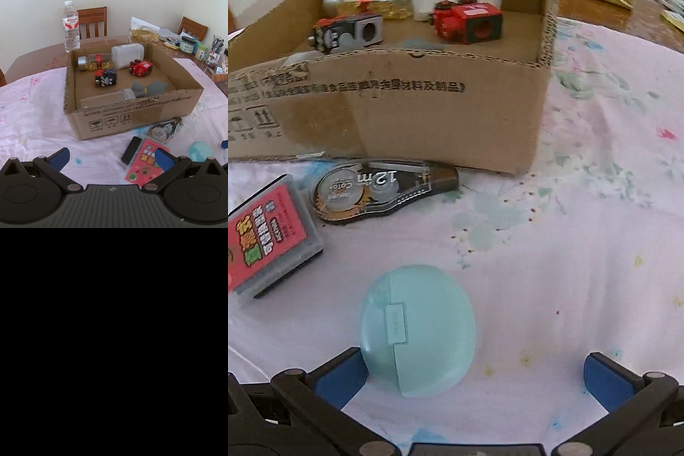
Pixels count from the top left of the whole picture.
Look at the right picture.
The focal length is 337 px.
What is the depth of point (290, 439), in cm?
5.4
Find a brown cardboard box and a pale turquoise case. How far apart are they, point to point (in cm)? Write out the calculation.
Brown cardboard box: at (380, 115), depth ≈ 15.3 cm
Pale turquoise case: at (419, 327), depth ≈ 13.4 cm
Gap in the image plane ≈ 10.6 cm
Depth gap = 15.3 - 13.4 = 1.9 cm
Distance = √(gap in the image plane² + depth gap²) = √(10.6² + 1.9²) = 10.8 cm
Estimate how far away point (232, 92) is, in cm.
13.6
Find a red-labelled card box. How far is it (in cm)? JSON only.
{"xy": [254, 246], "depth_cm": 15.0}
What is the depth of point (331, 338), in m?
0.153
